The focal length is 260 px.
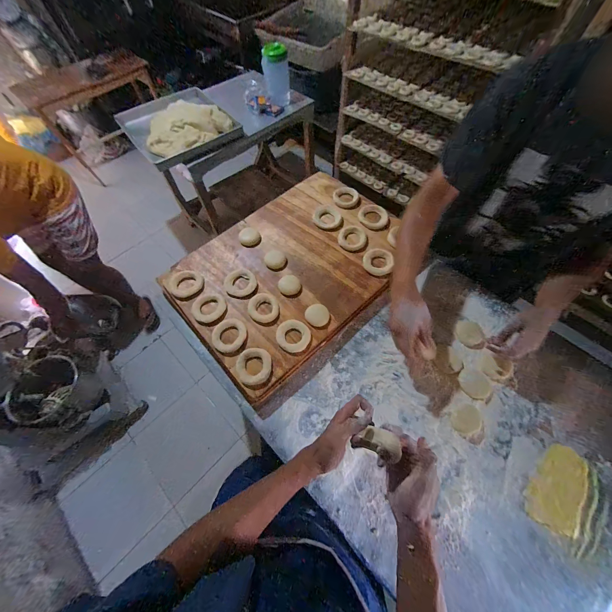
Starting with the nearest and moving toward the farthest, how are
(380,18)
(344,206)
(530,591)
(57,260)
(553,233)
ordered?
(530,591) → (553,233) → (344,206) → (57,260) → (380,18)

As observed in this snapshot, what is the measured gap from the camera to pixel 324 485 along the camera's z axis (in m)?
0.48

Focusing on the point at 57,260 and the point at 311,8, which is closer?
the point at 57,260

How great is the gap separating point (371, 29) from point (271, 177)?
1.11m

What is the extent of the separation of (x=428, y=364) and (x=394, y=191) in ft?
5.04

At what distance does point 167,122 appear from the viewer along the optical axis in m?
1.27

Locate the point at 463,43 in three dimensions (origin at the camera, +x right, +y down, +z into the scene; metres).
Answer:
(0.733, -1.220, 1.215)

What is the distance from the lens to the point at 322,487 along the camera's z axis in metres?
0.48

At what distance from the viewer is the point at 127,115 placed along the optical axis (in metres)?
1.40

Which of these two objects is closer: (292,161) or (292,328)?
(292,328)

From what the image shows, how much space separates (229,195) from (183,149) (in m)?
0.79

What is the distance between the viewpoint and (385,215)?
0.73 meters

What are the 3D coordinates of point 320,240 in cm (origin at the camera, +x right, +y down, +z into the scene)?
(4.0, -17.6, 70.7)

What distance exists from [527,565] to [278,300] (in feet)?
2.09

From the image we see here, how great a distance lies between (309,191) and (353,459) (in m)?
0.70

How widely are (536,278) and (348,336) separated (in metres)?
0.43

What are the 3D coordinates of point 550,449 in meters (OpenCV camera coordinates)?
(0.463, 0.272, 0.495)

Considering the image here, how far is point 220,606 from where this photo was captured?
0.993 feet

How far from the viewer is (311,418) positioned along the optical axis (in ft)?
1.77

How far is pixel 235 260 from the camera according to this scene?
0.69 meters

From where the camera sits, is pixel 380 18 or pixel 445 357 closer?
pixel 445 357

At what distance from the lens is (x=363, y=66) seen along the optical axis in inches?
59.65

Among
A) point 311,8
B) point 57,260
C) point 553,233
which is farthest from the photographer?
point 311,8
